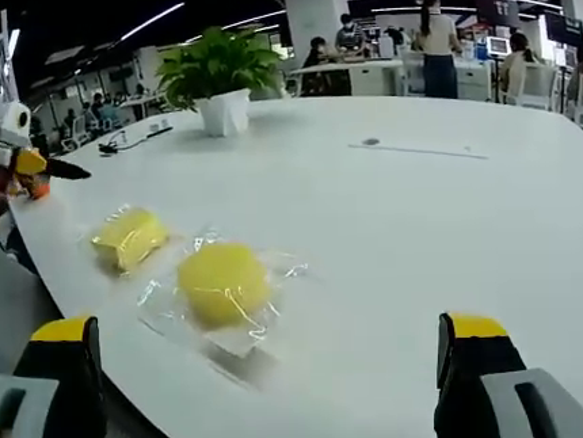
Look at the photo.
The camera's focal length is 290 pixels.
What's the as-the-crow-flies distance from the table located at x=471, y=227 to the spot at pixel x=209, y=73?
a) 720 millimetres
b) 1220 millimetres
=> a
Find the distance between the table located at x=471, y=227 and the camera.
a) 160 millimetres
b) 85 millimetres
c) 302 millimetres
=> c
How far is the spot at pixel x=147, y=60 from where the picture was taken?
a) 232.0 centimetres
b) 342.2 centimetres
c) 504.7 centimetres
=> c
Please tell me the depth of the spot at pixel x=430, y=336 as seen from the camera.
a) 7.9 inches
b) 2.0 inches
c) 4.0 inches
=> a
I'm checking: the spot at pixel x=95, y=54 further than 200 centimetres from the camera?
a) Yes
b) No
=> a
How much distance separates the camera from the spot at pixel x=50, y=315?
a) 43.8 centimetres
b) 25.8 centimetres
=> b
